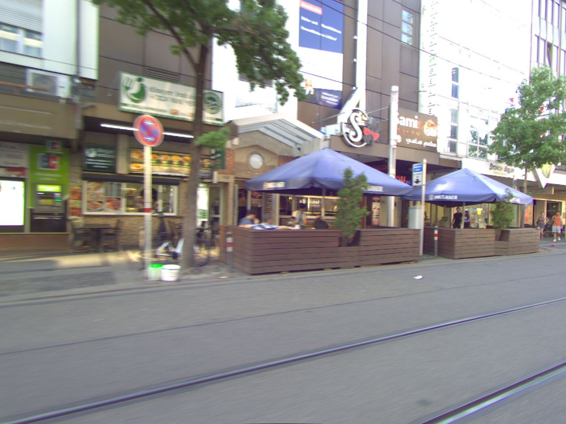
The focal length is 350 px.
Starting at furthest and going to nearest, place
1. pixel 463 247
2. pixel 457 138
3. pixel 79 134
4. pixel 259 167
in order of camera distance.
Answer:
pixel 457 138, pixel 259 167, pixel 463 247, pixel 79 134

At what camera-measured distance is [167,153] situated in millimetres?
11492

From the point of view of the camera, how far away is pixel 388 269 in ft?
29.0

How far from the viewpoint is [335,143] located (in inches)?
492

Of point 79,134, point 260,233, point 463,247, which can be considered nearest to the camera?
point 260,233

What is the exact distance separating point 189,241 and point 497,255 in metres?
10.7

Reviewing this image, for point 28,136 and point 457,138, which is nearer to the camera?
point 28,136

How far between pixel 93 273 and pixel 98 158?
4.75 m

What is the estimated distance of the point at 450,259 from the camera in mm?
10895

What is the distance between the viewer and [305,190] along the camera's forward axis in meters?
13.6

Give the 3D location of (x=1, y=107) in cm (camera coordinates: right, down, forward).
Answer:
(-624, -223, 777)

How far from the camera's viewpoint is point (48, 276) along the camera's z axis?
6863 millimetres

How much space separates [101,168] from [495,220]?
14007 millimetres

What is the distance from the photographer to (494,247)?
13.2 metres

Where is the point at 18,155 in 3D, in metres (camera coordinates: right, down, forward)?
(-7.52, -1.55, 9.95)

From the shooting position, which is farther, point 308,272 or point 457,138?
point 457,138

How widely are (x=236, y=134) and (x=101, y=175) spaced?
478 centimetres

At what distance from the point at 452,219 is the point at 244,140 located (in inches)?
496

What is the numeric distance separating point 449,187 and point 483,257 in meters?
3.53

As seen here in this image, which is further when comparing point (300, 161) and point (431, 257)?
point (431, 257)

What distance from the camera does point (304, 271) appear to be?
27.3 feet

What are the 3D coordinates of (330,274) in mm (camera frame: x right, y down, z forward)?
(1101, 1384, 7993)

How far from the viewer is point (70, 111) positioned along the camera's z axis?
27.6ft
